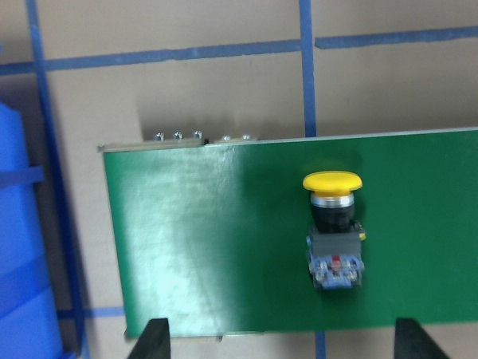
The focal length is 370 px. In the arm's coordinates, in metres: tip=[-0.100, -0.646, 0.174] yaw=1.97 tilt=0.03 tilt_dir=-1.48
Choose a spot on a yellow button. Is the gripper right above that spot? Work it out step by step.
Yellow button: at (335, 183)
Spot straight below the gripper: (278, 252)
Error right in the image ≈ 0.041 m
Error up in the image ≈ 0.053 m
Image right, in the arm's axes = (cos(yaw), sin(yaw)) = (cos(1.97), sin(1.97)) = (-0.389, 0.921)
Image up, in the arm's axes = (-sin(yaw), cos(yaw)) = (-0.921, -0.389)
Move = error right * image right + error up * image up = 0.041 * (-0.389, 0.921) + 0.053 * (-0.921, -0.389) = (-0.065, 0.017) m
Goal = tip + move = (-0.100, -0.646) + (-0.065, 0.017) = (-0.165, -0.629) m
Length of the move = sqrt((-0.065)^2 + 0.017^2) = 0.067 m
Lined up (within 0.02 m)? 0.067 >= 0.02, so no
